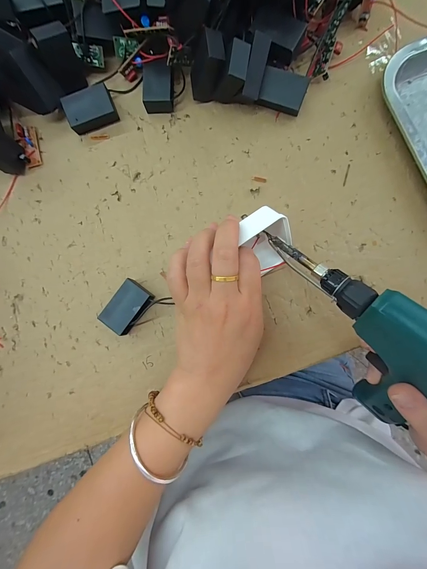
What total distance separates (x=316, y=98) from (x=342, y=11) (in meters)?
0.076

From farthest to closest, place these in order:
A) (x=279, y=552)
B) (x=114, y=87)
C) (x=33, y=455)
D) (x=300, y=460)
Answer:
(x=114, y=87) > (x=33, y=455) > (x=300, y=460) > (x=279, y=552)

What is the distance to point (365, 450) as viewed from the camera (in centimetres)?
20.5

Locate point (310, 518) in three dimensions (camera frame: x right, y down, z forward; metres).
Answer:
(0.061, 0.149, 0.159)

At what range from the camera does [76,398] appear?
0.805 ft

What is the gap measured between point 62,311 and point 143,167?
0.558ft

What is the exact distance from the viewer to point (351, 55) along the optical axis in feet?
0.872

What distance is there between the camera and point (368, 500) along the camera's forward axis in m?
0.163

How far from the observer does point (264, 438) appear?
0.256 m

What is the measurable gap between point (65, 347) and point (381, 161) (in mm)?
370

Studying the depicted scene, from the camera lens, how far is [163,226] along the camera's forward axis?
258 mm

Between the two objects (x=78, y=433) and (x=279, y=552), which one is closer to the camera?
(x=279, y=552)

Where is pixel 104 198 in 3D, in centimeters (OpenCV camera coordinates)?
(-11.4, -9.0, 26.3)

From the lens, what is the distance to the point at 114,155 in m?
0.266

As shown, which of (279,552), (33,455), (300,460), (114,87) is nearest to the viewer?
(279,552)

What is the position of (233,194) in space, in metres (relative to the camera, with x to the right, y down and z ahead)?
(0.021, -0.093, 0.260)

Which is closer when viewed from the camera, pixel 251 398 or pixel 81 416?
pixel 81 416

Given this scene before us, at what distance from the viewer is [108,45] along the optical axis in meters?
0.257

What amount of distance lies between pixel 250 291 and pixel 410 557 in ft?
0.560

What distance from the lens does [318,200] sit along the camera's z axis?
25.6 centimetres

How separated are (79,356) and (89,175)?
18.7 centimetres

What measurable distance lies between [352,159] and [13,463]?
44.6cm
